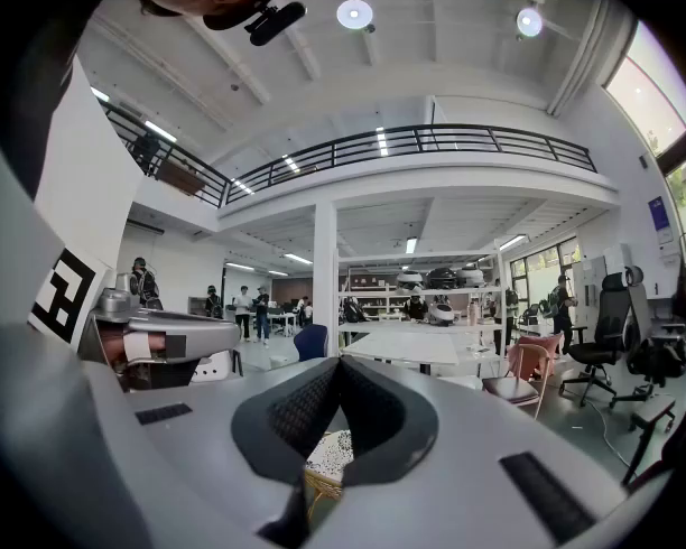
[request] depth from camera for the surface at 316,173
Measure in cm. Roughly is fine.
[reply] That's 203 cm.
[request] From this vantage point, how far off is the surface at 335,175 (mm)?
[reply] About 1937 mm.
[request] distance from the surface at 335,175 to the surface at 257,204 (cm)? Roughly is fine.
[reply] The distance is about 135 cm.
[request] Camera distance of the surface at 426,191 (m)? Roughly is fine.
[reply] Roughly 1.72 m from the viewpoint.
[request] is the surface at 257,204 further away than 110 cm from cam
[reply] Yes
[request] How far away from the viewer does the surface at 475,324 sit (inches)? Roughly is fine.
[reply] Around 58 in.
